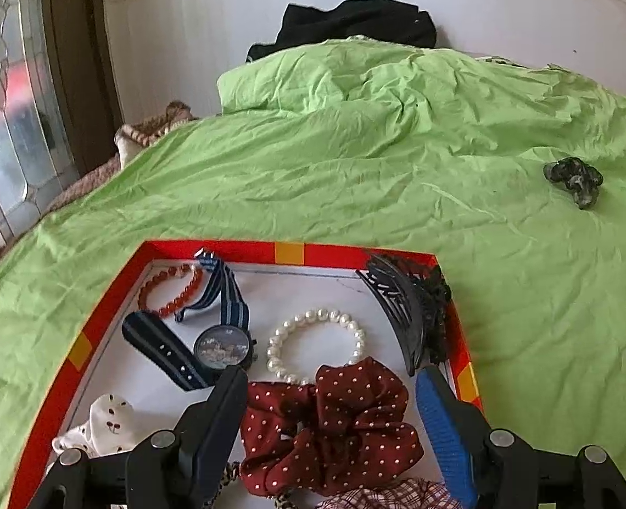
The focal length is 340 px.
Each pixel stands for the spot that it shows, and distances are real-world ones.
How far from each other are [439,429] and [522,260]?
28.4 cm

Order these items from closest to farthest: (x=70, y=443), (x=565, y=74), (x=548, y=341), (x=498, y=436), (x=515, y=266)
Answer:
(x=498, y=436) → (x=70, y=443) → (x=548, y=341) → (x=515, y=266) → (x=565, y=74)

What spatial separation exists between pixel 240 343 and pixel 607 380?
0.945ft

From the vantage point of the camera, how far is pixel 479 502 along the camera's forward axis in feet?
0.169

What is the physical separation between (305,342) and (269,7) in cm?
90.3

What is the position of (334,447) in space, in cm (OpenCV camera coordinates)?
(0.9, 9.4, 14.6)

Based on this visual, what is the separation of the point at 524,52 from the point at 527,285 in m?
0.747

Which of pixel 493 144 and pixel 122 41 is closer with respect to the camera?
pixel 493 144

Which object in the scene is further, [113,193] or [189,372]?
[113,193]

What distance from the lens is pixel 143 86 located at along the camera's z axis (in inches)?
37.39

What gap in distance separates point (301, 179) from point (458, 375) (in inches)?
12.73

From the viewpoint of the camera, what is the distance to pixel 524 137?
473mm

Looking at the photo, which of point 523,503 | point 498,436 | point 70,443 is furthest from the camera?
point 70,443

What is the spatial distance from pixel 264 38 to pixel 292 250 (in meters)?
0.799

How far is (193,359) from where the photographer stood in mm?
168

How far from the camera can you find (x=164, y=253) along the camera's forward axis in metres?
0.295

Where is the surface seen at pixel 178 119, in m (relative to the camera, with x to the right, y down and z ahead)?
(-0.300, -0.303, 0.665)

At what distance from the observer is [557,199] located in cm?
40.1

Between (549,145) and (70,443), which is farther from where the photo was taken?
(549,145)

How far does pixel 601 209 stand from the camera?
1.264ft

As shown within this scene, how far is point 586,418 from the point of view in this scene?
0.519ft

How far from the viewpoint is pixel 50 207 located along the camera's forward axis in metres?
0.472

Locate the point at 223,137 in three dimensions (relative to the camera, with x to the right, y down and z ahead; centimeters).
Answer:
(-14.8, -19.5, 52.2)
